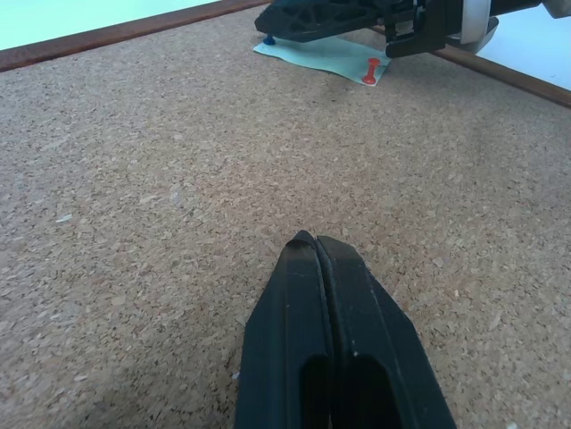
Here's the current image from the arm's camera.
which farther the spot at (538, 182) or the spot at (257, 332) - the spot at (538, 182)
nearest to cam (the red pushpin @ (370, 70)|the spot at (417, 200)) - the spot at (417, 200)
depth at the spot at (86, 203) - 11.6 cm
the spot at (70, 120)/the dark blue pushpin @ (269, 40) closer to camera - the spot at (70, 120)
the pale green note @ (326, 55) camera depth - 20.9 cm
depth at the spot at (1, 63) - 16.9 cm
